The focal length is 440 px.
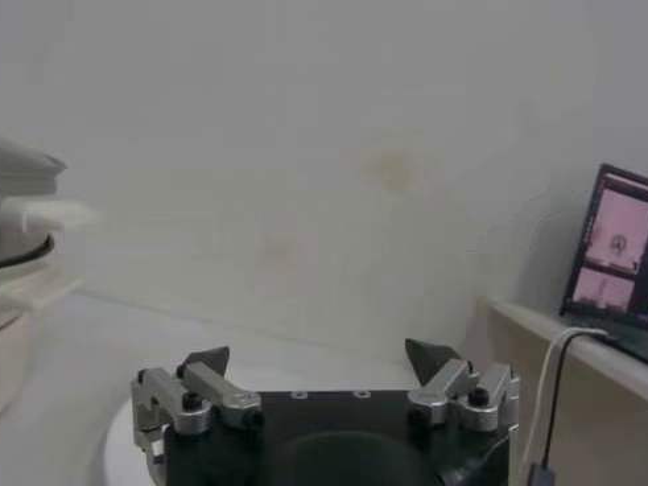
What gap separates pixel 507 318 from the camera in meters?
0.792

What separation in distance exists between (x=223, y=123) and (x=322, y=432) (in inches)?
23.95

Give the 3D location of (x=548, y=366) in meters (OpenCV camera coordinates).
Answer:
(0.300, 0.166, 0.595)

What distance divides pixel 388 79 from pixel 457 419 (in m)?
0.650

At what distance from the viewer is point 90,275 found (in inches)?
26.14

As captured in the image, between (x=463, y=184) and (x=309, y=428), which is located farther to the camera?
(x=463, y=184)

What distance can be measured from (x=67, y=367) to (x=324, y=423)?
0.428 metres

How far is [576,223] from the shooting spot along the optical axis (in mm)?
823

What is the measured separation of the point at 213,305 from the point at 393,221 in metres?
0.336

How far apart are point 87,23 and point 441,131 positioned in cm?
57.2

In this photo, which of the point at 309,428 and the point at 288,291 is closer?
the point at 309,428

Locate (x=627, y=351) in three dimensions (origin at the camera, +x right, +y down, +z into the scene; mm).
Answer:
(399, 144, 588)

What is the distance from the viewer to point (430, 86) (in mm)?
731

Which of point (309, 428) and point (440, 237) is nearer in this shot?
point (309, 428)

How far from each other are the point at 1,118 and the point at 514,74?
815 millimetres

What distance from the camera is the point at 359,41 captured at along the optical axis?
2.286 ft

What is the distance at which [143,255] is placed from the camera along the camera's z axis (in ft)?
2.222

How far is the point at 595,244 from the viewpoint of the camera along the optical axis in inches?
28.59

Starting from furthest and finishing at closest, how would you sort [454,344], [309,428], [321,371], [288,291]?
[454,344] → [288,291] → [321,371] → [309,428]

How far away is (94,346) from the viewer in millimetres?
519

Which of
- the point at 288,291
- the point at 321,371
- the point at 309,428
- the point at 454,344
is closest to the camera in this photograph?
the point at 309,428

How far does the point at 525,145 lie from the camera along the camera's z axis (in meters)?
0.781

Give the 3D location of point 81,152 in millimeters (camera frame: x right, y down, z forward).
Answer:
(-370, -137, 640)
